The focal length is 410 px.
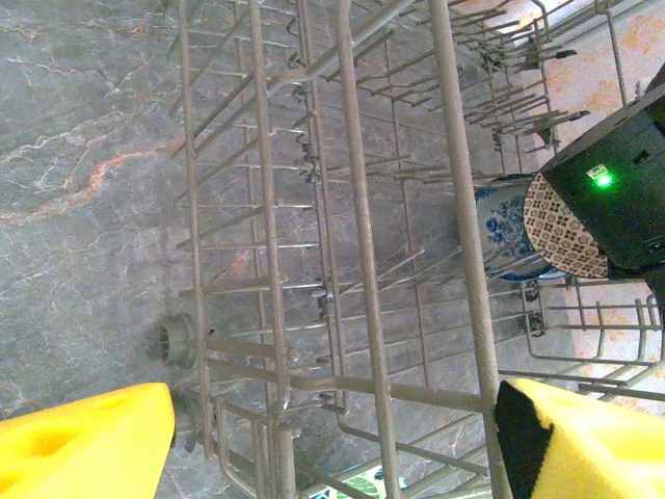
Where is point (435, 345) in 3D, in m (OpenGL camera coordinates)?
(0.119, -0.104, -0.446)

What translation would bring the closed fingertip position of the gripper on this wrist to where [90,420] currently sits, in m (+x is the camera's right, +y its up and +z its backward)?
(-0.044, 0.004, 0.021)

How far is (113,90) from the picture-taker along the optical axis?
0.928ft

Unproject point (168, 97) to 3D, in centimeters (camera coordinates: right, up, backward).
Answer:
(-12.0, 11.6, -30.6)

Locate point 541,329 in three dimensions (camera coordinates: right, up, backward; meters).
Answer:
(0.307, -0.112, -0.580)

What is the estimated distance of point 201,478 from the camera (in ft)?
0.911

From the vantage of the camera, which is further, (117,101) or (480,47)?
(480,47)

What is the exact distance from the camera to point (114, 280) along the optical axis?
26.5cm

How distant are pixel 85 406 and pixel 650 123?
0.206m

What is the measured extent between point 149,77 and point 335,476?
1.140ft

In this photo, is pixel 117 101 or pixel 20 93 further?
pixel 117 101

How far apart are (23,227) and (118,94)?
111 millimetres

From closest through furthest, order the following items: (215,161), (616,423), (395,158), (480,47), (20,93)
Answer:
(616,423) < (20,93) < (215,161) < (395,158) < (480,47)

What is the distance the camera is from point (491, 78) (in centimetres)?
59.6

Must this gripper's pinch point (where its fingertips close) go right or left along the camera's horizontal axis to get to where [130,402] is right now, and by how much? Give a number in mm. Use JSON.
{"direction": "left", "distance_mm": 40}

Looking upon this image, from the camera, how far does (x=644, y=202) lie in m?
0.167

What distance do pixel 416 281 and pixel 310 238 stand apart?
14.1cm

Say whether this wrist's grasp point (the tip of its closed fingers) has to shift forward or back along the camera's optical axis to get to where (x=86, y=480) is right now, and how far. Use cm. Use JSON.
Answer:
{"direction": "back", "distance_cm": 2.9}

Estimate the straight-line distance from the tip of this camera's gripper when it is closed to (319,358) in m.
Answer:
0.263

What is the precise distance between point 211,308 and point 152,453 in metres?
0.220

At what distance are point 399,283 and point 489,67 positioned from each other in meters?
0.388

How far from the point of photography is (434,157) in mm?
499

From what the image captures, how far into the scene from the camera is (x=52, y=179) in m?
0.252

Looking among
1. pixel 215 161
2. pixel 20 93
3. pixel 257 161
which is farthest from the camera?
pixel 257 161

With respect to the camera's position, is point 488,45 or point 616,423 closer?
point 616,423

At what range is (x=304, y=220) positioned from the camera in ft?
1.198

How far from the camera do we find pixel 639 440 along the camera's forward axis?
0.069 m
